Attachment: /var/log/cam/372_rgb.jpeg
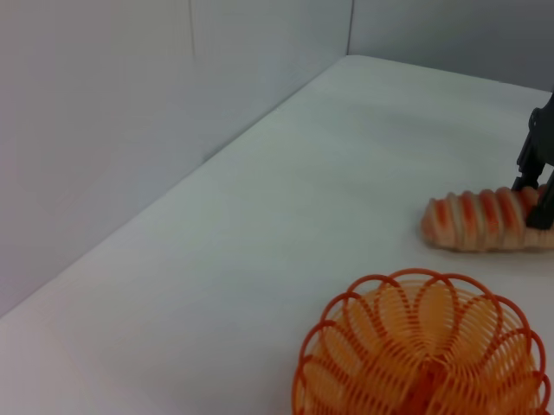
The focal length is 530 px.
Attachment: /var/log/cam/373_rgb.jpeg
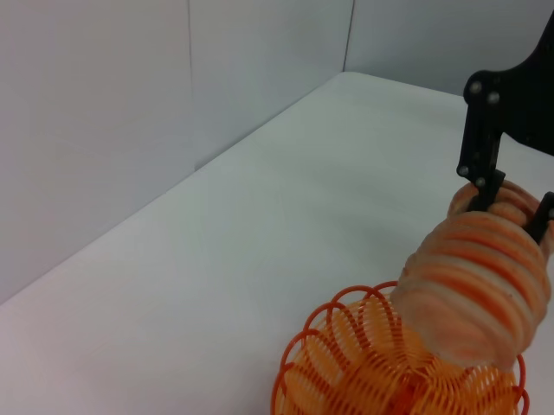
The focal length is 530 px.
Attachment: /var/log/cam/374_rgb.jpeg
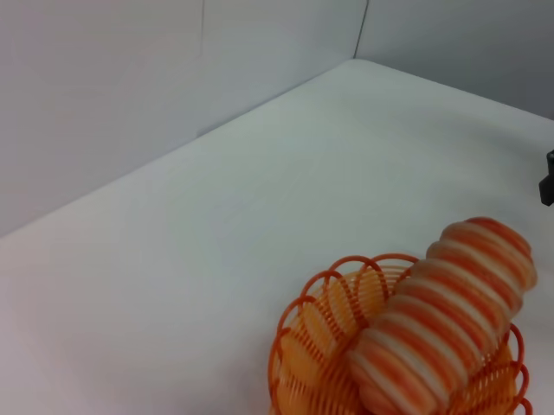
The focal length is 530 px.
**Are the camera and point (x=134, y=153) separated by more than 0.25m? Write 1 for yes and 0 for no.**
1

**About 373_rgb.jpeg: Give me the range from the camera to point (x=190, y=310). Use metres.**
0.427m

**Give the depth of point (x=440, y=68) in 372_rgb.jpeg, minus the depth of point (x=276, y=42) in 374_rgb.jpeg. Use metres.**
0.216m

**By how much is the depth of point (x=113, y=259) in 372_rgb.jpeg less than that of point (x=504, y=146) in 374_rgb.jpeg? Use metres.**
0.211m

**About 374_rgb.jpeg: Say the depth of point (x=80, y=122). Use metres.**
0.434m

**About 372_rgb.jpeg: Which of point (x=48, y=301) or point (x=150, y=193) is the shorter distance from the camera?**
Point (x=48, y=301)

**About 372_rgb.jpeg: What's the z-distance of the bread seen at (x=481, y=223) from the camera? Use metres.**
0.456m

